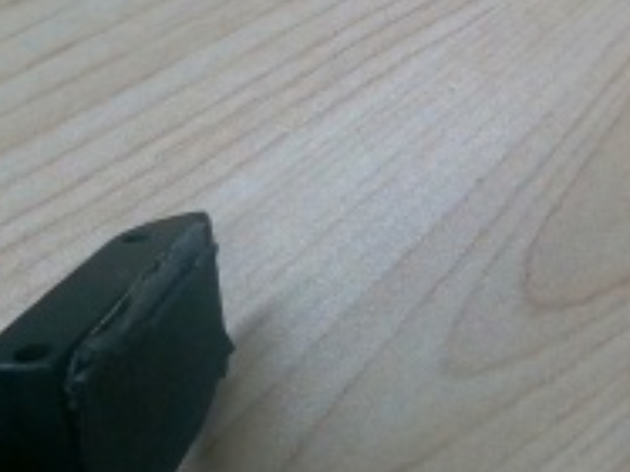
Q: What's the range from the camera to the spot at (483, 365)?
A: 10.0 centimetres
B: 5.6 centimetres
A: A
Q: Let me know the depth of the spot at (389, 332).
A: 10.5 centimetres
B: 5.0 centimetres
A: A
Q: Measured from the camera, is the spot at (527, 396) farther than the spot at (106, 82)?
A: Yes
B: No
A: B
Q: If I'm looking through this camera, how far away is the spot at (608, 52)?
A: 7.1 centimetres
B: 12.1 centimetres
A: B
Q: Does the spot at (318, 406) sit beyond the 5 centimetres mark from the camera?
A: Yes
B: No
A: A
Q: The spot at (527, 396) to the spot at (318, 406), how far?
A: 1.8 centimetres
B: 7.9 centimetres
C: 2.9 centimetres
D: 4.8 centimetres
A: C
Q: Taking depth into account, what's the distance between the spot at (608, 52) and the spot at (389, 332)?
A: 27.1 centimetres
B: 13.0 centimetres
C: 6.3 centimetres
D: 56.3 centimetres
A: C
